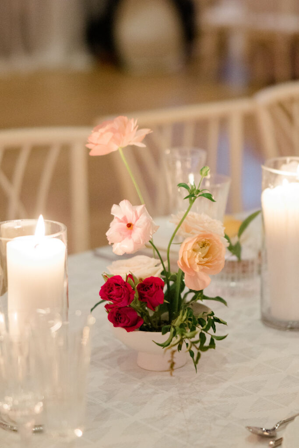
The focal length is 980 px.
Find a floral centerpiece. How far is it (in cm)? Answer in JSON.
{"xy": [154, 276], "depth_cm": 124.0}
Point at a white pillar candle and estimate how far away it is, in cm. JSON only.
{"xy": [35, 273], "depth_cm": 117.5}
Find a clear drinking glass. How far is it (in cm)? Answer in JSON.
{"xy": [65, 372], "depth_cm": 104.6}
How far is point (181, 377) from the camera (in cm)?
125.6
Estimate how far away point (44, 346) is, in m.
1.025
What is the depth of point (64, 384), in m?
1.047
